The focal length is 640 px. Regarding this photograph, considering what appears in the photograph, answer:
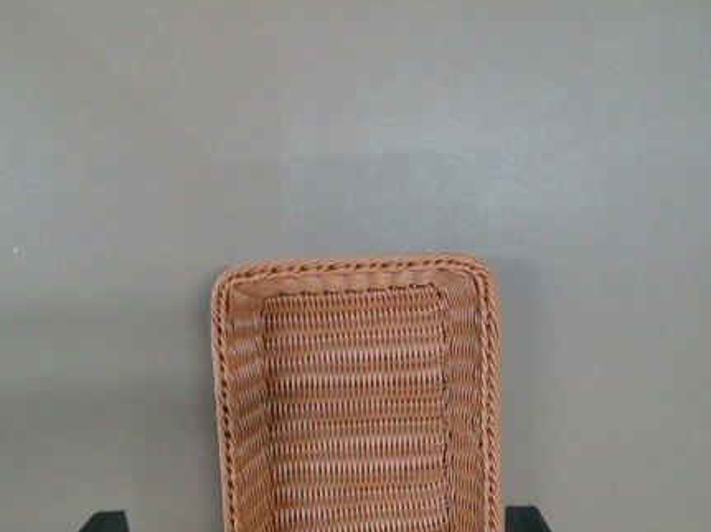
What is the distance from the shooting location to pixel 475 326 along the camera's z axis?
0.56 m

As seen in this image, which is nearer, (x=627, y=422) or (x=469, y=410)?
(x=469, y=410)

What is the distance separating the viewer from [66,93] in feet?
1.94

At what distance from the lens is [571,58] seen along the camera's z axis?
1.944 ft

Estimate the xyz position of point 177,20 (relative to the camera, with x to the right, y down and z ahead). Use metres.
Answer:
(-0.162, -0.224, 0.589)

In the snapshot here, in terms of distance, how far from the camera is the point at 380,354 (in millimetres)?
604

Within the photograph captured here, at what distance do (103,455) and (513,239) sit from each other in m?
0.45

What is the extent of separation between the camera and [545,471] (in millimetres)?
615

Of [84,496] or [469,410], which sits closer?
[469,410]

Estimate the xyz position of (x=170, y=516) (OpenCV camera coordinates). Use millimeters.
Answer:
(-180, 245, 613)

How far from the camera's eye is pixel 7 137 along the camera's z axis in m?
0.59

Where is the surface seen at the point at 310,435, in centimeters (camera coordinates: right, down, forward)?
(-4.2, 16.3, 60.7)

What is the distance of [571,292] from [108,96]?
0.47 meters

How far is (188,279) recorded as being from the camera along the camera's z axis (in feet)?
1.97

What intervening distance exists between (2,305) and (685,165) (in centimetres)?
65.8

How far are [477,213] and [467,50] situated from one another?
150 mm

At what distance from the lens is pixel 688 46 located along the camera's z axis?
1.943 ft

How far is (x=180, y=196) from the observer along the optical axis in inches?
23.53

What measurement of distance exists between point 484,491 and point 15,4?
612 mm

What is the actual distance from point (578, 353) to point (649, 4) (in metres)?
0.33
